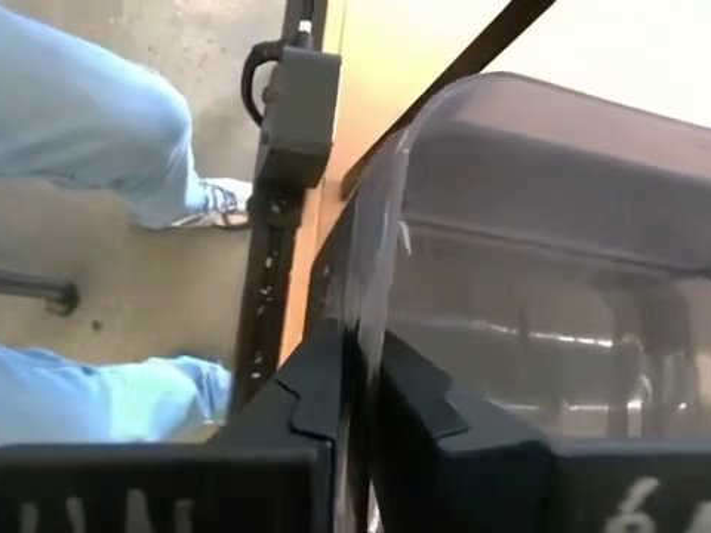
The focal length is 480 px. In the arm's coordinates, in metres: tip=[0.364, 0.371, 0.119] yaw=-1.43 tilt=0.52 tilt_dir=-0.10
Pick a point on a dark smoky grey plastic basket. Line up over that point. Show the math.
Dark smoky grey plastic basket: at (551, 296)
Going straight down, the gripper lands at: (300, 339)
Gap right in the image ≈ 0.100 m
Gap up in the image ≈ 0.018 m
Image right, in the arm's axes = (cos(yaw), sin(yaw)) = (cos(-1.43), sin(-1.43)) = (0.140, -0.990)
Image up, in the arm's axes = (-sin(yaw), cos(yaw)) = (0.990, 0.140)
Move = gap right · image right + gap up · image up = 0.100 · (0.140, -0.990) + 0.018 · (0.990, 0.140) = (0.032, -0.096) m
New position = tip + move = (0.364, 0.371) + (0.032, -0.096) = (0.396, 0.275) m
Distance to move = √(0.032² + (-0.096)²) = 0.101 m
Already lined up (within 0.02 m)? 0.101 ≥ 0.02, so no
